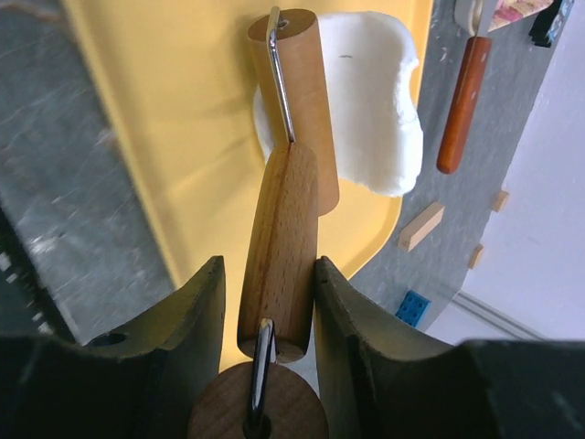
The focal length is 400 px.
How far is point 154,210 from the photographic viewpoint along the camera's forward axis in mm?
174

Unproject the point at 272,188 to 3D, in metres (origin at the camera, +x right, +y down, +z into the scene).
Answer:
(-0.007, -0.011, 0.146)

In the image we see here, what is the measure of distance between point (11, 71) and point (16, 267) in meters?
0.072

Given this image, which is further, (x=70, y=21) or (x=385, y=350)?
(x=70, y=21)

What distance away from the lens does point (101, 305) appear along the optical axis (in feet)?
0.597

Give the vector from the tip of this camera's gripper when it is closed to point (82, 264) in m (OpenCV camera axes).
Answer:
(-0.081, 0.002, 0.017)

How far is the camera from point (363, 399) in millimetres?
64

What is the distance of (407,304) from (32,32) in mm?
547

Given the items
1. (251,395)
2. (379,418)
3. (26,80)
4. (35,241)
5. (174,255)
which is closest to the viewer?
(379,418)

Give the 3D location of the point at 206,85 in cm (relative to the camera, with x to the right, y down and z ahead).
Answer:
(-3.8, -5.9, 17.1)

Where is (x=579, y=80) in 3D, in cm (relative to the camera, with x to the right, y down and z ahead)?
(42.3, -20.4, 60.3)

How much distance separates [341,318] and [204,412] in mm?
37

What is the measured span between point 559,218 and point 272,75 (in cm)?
72.6

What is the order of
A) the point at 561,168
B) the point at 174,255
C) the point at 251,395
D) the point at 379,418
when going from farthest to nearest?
the point at 561,168
the point at 174,255
the point at 251,395
the point at 379,418

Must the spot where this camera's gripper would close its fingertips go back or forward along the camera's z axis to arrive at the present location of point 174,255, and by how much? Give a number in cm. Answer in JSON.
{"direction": "forward", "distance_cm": 5.0}

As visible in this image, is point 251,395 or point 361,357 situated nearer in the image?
point 361,357

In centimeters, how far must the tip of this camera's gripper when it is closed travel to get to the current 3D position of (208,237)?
7.5

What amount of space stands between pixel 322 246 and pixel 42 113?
21.9cm

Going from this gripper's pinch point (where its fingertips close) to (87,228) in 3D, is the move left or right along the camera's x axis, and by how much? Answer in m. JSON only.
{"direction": "left", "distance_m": 0.076}

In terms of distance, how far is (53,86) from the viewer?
128 mm

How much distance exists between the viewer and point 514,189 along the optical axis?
736mm

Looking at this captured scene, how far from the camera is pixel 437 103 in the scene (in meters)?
0.365

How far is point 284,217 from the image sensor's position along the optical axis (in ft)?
0.446

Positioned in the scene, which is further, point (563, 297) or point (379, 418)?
point (563, 297)

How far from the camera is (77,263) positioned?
6.44 inches

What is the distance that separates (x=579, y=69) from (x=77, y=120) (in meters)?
0.702

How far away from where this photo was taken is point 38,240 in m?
0.147
